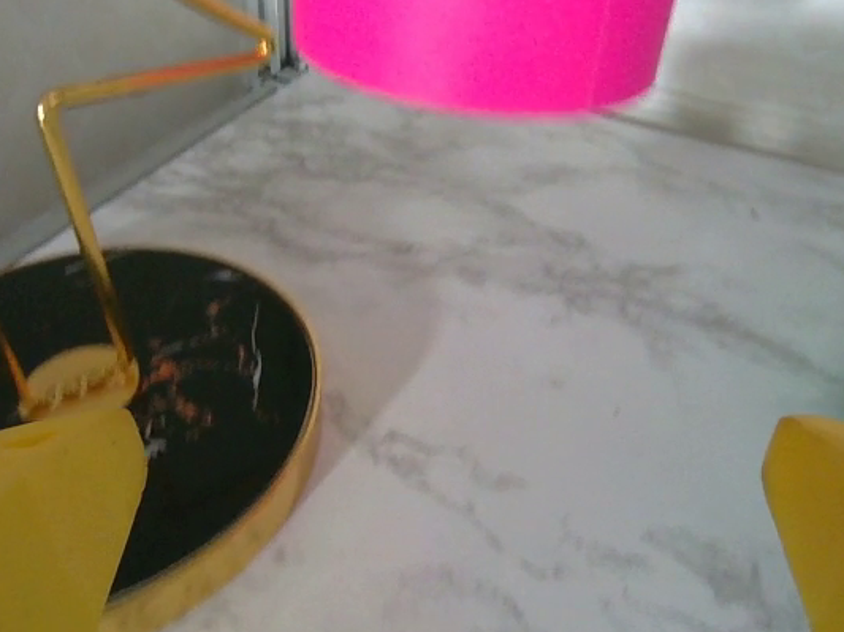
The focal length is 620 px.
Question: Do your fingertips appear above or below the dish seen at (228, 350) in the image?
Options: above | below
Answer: below

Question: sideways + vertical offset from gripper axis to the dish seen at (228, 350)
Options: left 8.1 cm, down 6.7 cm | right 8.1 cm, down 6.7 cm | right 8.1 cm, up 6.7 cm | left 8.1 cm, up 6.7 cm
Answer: left 8.1 cm, down 6.7 cm

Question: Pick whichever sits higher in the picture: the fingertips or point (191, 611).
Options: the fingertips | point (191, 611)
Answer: the fingertips

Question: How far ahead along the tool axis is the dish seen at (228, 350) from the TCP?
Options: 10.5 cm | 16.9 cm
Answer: 10.5 cm

